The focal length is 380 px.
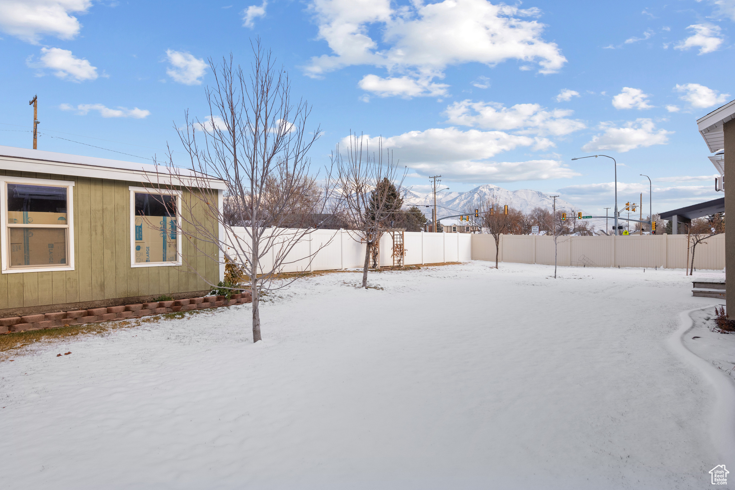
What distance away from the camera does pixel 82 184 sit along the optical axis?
7.19 meters

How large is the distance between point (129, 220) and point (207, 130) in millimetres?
3423

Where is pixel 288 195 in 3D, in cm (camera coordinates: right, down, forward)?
(-118, -73, 573)

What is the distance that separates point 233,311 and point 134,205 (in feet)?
9.67

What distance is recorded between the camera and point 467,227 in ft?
212

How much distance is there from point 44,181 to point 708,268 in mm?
25631

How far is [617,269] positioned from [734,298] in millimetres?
14361

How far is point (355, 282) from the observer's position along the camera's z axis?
13078 mm

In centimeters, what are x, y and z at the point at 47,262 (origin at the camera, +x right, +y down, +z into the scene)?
(-579, 32, 693)

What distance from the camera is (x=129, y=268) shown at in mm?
7715

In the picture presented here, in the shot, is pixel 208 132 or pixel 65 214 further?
pixel 65 214

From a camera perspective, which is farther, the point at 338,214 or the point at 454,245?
the point at 454,245

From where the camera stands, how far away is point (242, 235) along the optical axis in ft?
44.1

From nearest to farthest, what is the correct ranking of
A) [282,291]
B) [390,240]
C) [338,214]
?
[282,291], [338,214], [390,240]

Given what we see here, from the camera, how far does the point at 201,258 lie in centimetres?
880

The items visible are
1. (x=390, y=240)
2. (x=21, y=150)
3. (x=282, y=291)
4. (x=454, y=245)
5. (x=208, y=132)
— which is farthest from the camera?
(x=454, y=245)

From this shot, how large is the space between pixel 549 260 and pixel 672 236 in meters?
5.95

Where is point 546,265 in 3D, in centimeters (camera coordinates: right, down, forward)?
(1071, 120, 2297)

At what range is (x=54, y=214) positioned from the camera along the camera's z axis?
699 centimetres

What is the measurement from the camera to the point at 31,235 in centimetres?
680

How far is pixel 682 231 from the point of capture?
33500 millimetres

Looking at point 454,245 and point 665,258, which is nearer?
point 665,258

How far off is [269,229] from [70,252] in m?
8.57
